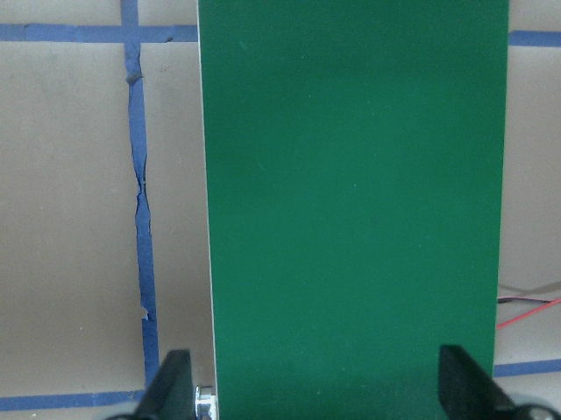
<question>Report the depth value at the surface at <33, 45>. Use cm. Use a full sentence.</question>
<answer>The surface at <33, 45> is at a depth of 24.5 centimeters.</answer>
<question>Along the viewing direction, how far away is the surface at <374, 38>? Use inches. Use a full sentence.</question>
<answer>Seen from the camera, the surface at <374, 38> lies at a depth of 7.7 inches.</answer>
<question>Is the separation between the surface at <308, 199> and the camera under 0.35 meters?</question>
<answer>Yep.</answer>
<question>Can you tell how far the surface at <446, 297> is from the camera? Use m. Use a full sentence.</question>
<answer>Looking through the camera, the surface at <446, 297> is about 0.215 meters away.</answer>
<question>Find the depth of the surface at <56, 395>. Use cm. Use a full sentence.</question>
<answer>Along the camera's viewing axis, the surface at <56, 395> is 27.4 centimeters out.</answer>
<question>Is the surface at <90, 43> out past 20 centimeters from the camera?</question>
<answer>Yep.</answer>
